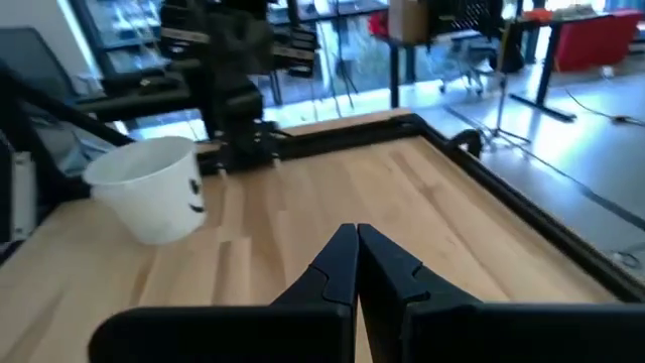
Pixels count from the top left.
[request] Work out how far the point at [425, 67] is from the camera's viewpoint.
[reply] 3570 mm.
[request] What's the distance between the point at [51, 341] and the point at [506, 275]?
[reply] 499 mm.
[request] Find which of the point at [426, 44] and the point at [183, 235] lies farther from the camera.
[reply] The point at [426, 44].
[request] Work out which of the point at [561, 192] and the point at [553, 219] is closer to the camera.
[reply] The point at [553, 219].
[request] What's the distance to the point at [506, 275] from the camera position?
[reply] 359 mm.
[request] I need the actual distance from the point at [183, 235] to the point at [561, 192], not the on-screen one.
[reply] 2079 mm.
[request] From where this photo was taken, how far away is the point at [51, 341]?
[reply] 348 mm.
